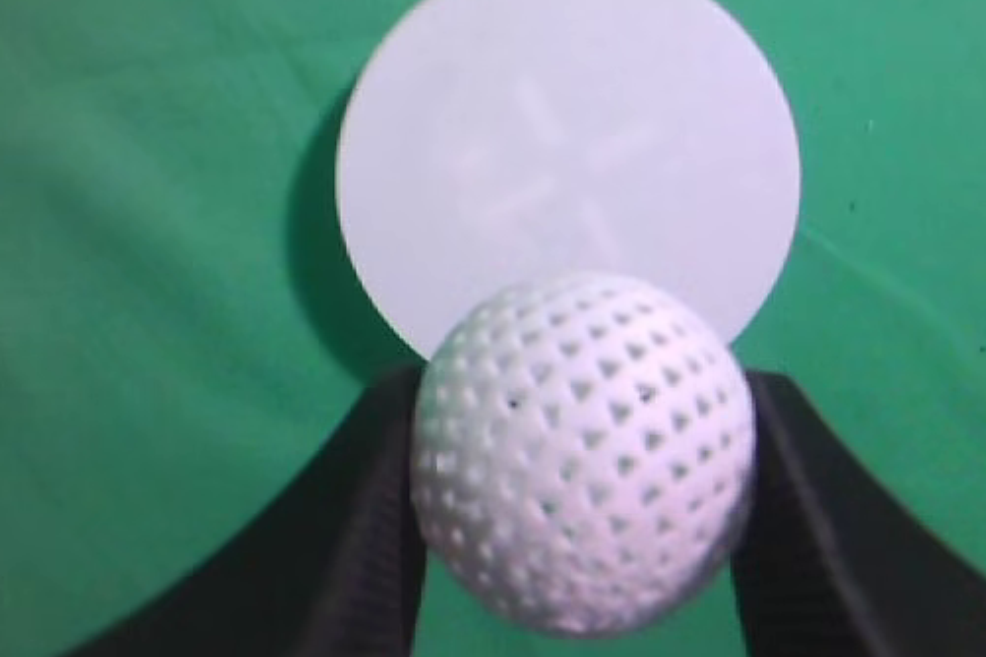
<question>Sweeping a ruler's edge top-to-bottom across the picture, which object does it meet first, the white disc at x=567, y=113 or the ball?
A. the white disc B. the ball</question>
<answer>A</answer>
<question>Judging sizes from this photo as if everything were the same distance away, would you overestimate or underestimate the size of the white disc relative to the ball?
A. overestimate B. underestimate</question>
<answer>B</answer>
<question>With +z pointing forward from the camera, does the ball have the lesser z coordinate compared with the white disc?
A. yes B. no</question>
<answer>A</answer>
